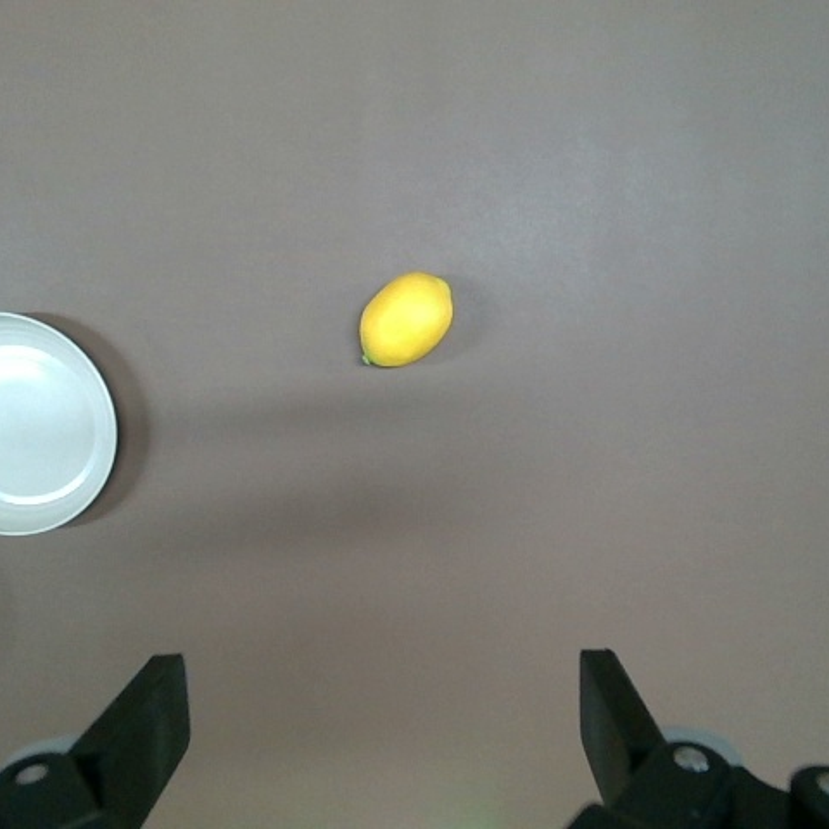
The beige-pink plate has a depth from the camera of 60 cm.
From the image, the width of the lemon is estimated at 7 cm.
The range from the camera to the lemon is 52 cm.
